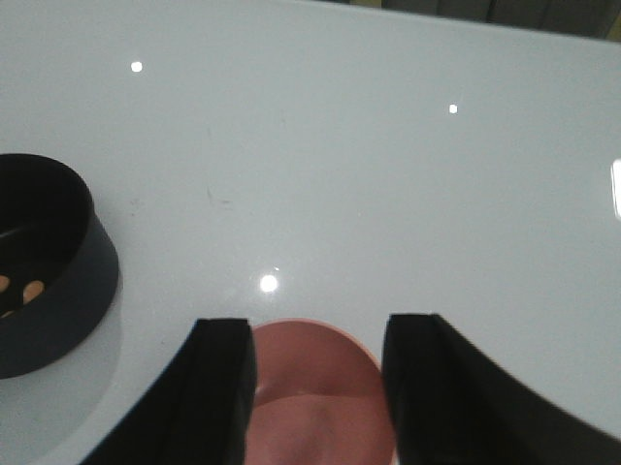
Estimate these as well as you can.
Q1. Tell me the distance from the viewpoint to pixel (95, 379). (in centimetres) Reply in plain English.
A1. The camera is 37.9 cm from pixel (95, 379).

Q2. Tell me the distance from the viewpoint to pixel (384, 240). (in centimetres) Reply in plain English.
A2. The camera is 46.1 cm from pixel (384, 240).

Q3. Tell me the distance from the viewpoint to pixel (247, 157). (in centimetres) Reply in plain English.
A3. The camera is 53.3 cm from pixel (247, 157).

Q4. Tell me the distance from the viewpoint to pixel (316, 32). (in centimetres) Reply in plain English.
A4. The camera is 68.3 cm from pixel (316, 32).

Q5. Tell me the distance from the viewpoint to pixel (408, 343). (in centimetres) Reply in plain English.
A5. The camera is 9.7 cm from pixel (408, 343).

